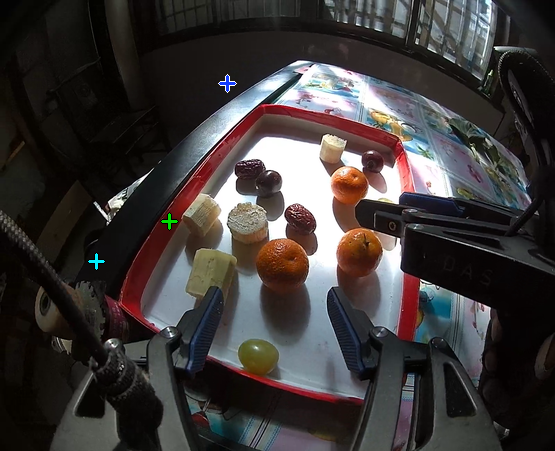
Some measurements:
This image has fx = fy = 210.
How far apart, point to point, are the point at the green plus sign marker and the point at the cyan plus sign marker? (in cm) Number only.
10.8
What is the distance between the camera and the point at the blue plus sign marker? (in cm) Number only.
121.1
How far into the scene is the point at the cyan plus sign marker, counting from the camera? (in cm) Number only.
16.8
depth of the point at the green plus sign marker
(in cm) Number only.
16.8
